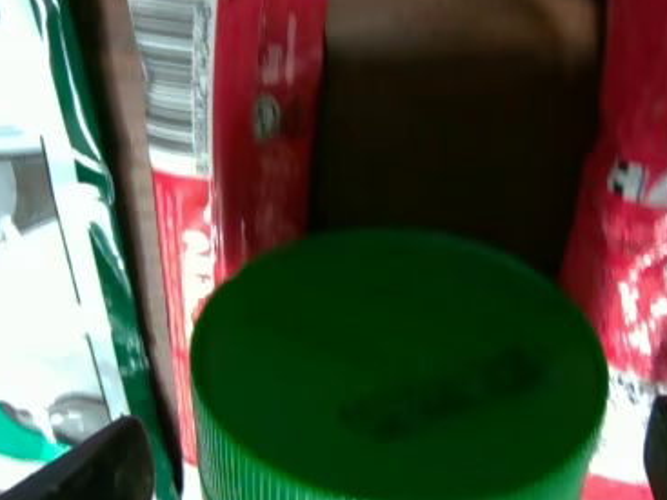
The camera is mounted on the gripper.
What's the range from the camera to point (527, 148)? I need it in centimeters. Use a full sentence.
The range from the camera to point (527, 148) is 11.0 centimeters.

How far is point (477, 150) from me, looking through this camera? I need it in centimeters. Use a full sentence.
In this image, the depth of point (477, 150) is roughly 11.2 centimeters.

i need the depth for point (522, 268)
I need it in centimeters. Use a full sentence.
The estimated depth of point (522, 268) from the camera is 10.7 centimeters.

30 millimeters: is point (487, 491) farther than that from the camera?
Yes.

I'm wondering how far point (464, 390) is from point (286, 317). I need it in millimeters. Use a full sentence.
Point (286, 317) and point (464, 390) are 30 millimeters apart.

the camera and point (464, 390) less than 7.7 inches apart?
Yes.

